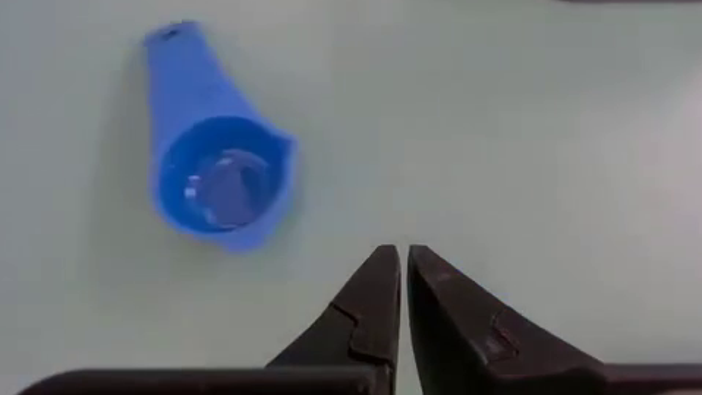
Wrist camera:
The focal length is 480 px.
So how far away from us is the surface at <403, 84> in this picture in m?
0.253 metres

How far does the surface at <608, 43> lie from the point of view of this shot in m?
0.264 metres

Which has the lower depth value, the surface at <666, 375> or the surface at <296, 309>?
The surface at <666, 375>

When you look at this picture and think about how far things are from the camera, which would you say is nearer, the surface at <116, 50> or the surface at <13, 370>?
The surface at <13, 370>

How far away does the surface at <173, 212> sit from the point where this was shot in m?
0.203 metres

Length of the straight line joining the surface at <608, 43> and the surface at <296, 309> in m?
0.225 metres

